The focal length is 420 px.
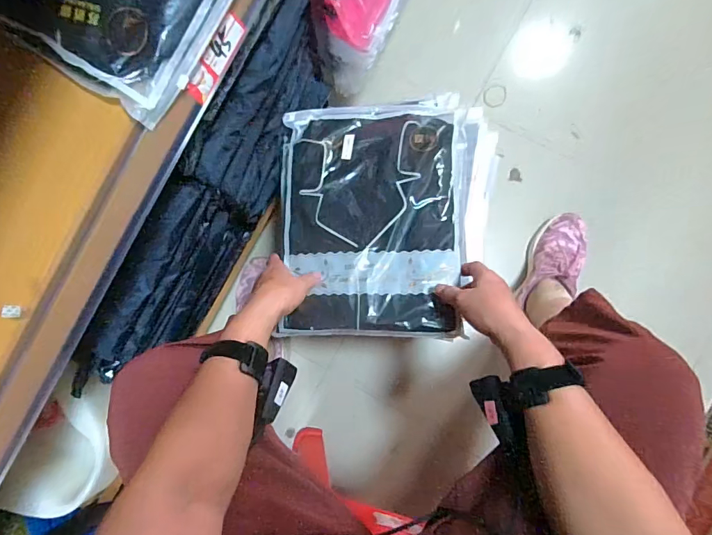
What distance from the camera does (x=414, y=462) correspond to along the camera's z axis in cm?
84.5

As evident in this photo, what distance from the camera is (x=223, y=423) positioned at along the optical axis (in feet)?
1.18

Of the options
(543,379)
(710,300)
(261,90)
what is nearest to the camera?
(543,379)

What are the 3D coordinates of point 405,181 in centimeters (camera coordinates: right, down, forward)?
(6.5, -11.6, 60.8)

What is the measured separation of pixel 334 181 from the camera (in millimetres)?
625

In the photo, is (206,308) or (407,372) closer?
(206,308)

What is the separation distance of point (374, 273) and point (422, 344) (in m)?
0.33

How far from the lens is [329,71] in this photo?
2.377 feet

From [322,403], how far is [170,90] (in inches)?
25.92

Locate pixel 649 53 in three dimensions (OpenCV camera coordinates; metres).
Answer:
(0.616, -0.447, 0.999)

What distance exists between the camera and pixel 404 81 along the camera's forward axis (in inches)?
35.90

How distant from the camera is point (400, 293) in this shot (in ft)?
1.86

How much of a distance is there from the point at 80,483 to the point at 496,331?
646mm

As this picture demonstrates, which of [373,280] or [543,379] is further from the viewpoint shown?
[373,280]

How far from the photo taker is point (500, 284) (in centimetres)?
48.3

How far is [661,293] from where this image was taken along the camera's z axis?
1001 millimetres

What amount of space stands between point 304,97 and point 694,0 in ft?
2.74

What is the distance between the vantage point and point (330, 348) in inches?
34.20

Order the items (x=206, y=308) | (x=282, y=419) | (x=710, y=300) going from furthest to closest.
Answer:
(x=710, y=300) > (x=282, y=419) > (x=206, y=308)

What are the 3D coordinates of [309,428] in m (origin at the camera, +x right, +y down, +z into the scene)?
(-0.097, 0.332, 0.842)

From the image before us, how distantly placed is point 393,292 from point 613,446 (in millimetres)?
290

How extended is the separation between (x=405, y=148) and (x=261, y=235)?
0.37 metres

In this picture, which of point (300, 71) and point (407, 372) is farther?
point (407, 372)
